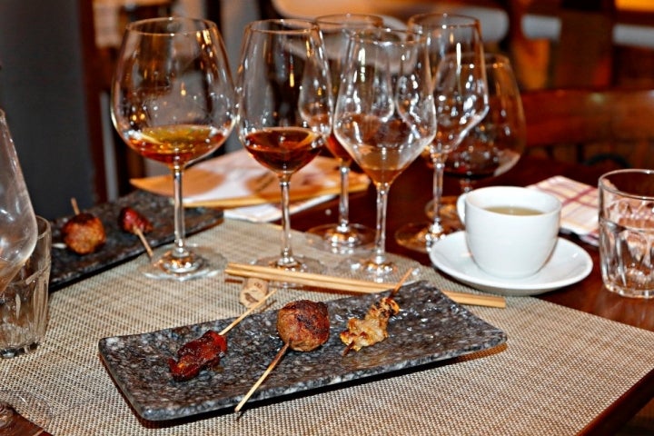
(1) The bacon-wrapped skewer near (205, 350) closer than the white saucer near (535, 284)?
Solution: Yes
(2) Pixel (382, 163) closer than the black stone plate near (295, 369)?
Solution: No
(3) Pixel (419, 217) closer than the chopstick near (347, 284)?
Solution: No
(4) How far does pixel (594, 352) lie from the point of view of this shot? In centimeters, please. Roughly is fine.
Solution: 96 cm
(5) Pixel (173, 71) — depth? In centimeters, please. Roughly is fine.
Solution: 107 cm
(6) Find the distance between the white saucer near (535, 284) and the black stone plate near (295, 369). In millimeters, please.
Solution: 227 mm
